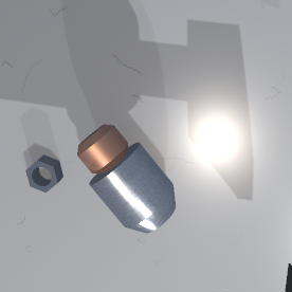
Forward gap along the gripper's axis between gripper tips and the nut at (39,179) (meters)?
~0.043 meters
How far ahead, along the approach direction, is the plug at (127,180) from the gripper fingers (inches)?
~0.7 inches
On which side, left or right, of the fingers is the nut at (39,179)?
Left
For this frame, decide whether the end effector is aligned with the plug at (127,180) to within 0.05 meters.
Yes
